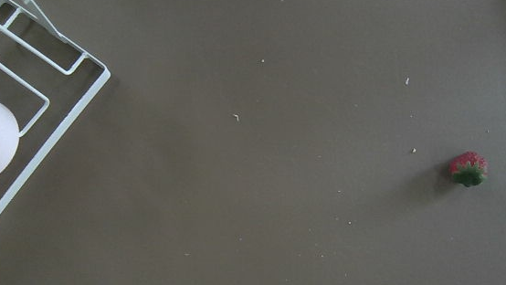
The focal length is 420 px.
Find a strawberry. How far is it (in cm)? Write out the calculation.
Position in the image: (467, 167)
Edges: (468, 152), (468, 185)
Size in pixels = 185 - 152 = 33 px
Real size ~ 3.2 cm
Distance = focal length * real size / size in pixels = 420 * 3.2 / 33 = 40.7 cm
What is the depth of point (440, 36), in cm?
43.5
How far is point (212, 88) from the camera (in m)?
0.413
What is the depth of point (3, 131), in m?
0.298
